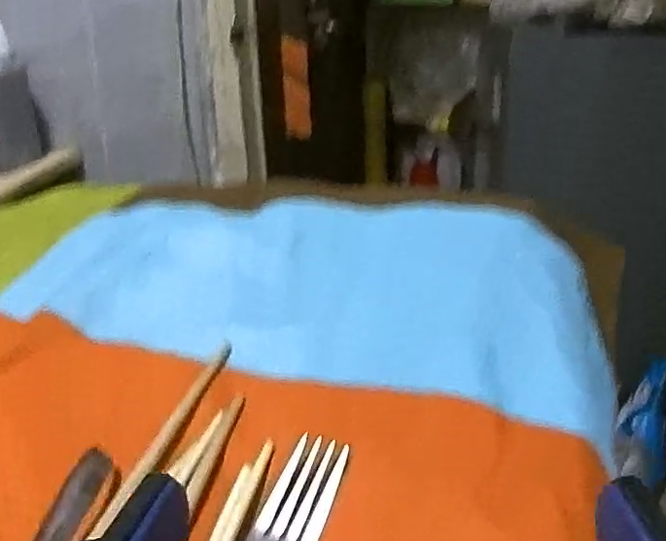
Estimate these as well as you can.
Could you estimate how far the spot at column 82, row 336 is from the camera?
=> 31.7 centimetres.
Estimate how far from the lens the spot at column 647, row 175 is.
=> 97.4 centimetres.
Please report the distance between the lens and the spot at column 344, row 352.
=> 28.6 centimetres.
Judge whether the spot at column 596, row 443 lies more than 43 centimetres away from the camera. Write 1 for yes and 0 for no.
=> 0
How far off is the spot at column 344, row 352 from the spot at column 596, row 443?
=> 12.5 centimetres.
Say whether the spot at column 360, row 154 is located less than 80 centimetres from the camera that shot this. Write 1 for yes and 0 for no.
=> 0
